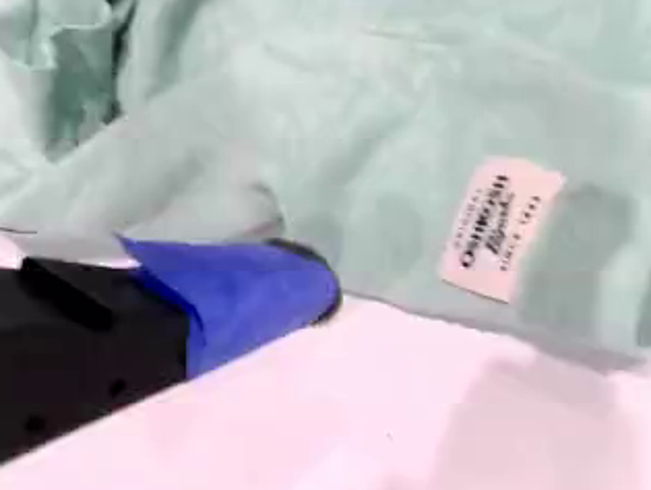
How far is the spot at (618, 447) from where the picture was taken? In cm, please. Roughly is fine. 15
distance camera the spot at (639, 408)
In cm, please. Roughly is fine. 14
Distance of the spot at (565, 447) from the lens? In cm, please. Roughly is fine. 15
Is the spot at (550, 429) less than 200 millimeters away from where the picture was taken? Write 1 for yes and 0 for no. 1
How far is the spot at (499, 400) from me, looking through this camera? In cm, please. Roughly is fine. 16
